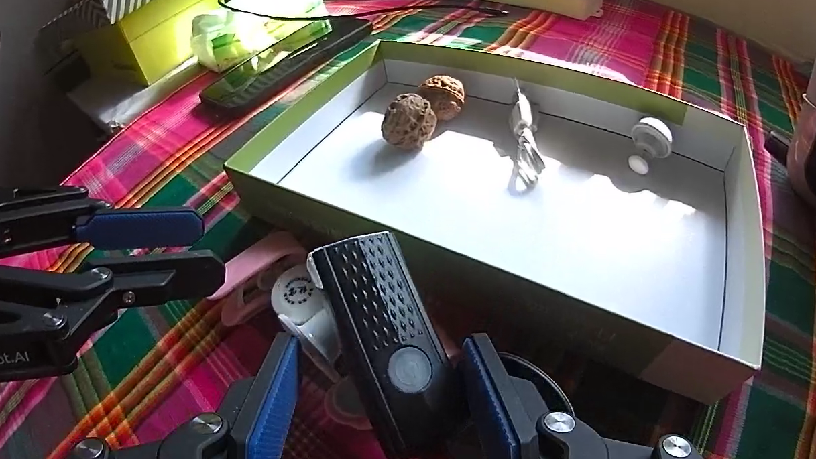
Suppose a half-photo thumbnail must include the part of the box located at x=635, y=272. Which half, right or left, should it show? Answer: right
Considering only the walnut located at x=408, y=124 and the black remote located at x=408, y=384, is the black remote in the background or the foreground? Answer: the foreground
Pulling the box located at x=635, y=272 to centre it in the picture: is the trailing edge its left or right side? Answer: right
